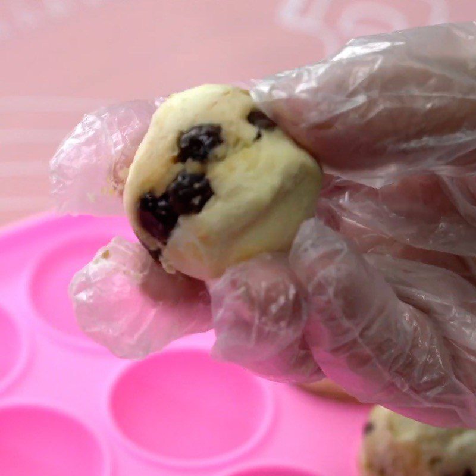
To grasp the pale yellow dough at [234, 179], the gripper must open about 1.5 inches.
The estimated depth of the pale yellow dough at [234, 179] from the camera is 7.9 inches.
